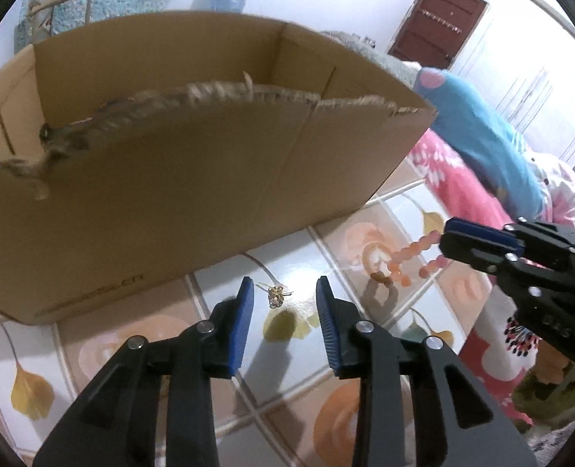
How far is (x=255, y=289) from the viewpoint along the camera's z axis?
13.9 centimetres

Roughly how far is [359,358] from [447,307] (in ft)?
0.585

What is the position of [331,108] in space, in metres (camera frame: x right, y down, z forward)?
(0.015, -0.043, 0.072)

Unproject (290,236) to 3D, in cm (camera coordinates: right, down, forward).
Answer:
(0.2, 0.2, 16.9)

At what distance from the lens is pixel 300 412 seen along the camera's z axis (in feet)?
0.343

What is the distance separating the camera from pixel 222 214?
0.095 metres

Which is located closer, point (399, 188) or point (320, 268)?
point (320, 268)

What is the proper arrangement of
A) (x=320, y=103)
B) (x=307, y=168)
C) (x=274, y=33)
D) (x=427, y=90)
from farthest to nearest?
1. (x=427, y=90)
2. (x=274, y=33)
3. (x=307, y=168)
4. (x=320, y=103)

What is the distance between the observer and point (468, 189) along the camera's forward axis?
0.974 feet

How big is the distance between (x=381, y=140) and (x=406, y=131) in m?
0.027

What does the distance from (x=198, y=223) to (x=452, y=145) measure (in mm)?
532

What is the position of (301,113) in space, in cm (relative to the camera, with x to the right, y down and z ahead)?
(0.4, -3.7, 6.7)

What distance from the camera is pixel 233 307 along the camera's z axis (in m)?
0.092

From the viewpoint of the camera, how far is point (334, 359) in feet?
0.231

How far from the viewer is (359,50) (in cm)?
49.5

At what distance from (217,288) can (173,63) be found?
9.20 inches

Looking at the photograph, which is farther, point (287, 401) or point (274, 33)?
point (274, 33)

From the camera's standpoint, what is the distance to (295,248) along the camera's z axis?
0.541 ft

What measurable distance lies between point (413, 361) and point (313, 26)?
244.7 cm

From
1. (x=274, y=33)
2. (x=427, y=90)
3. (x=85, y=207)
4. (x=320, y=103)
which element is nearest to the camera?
(x=85, y=207)

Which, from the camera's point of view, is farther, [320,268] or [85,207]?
[320,268]

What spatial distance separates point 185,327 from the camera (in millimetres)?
113

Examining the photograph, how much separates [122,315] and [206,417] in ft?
0.305
